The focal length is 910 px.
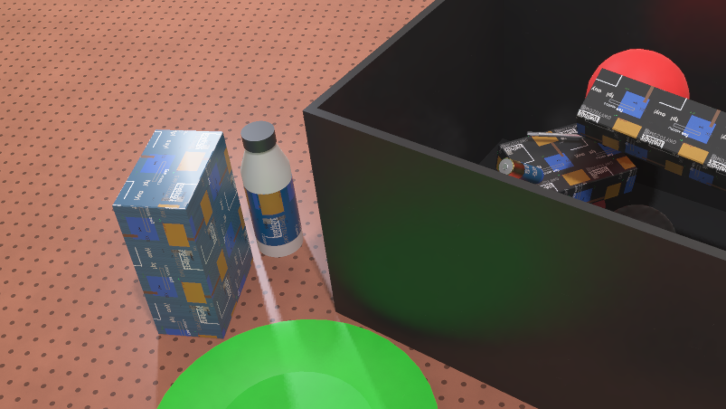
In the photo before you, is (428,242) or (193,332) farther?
(193,332)

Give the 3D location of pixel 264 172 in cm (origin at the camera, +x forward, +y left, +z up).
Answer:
(81.2, 8.8, 2.9)

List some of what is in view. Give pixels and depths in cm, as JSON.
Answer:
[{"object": "box", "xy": [186, 232], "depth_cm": 72.0}, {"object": "battery", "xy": [521, 170], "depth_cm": 73.2}, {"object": "bottle", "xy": [269, 192], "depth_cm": 82.4}]

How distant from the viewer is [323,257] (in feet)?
2.857

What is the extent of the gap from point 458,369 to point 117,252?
36.6 cm

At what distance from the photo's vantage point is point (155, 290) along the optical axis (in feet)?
2.544

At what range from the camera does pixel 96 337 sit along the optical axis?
2.690 feet

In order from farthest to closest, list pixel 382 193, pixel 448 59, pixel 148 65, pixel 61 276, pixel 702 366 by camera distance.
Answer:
pixel 148 65 > pixel 61 276 > pixel 448 59 > pixel 382 193 > pixel 702 366

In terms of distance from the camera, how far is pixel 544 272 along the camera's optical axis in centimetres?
61.9

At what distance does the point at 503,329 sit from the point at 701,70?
0.303m

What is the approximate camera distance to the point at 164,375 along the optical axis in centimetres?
77.9

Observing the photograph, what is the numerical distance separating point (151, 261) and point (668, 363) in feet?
1.345

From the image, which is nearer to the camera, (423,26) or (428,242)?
(428,242)

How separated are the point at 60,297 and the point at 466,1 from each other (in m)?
0.466

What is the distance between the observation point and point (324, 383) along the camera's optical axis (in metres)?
0.752

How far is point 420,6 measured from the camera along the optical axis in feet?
3.994

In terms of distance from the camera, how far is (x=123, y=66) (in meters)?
1.170

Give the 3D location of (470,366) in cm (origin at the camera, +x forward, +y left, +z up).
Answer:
(74.0, -8.8, -13.2)
